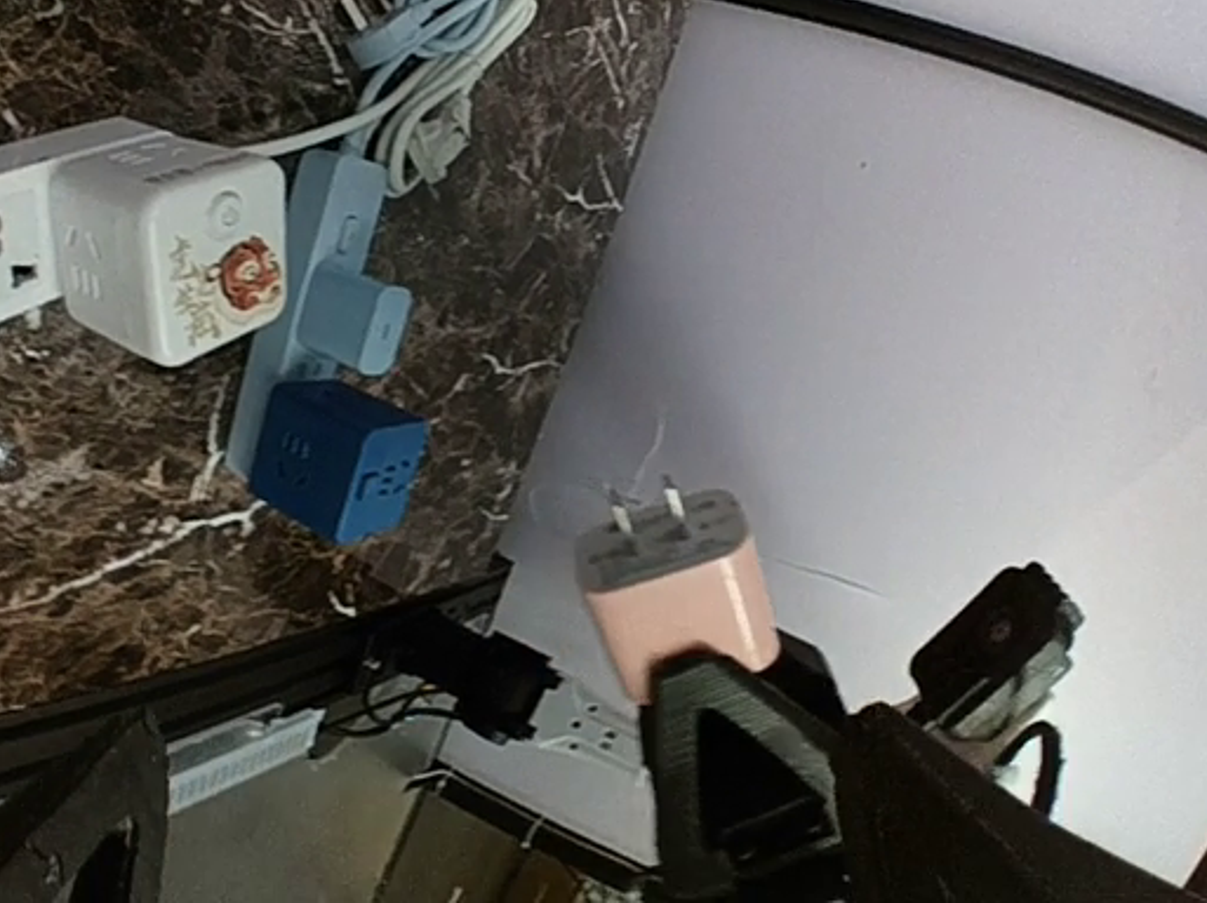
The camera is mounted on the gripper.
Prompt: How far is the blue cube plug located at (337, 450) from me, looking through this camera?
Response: That's 35.9 cm.

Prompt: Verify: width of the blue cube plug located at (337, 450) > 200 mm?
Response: no

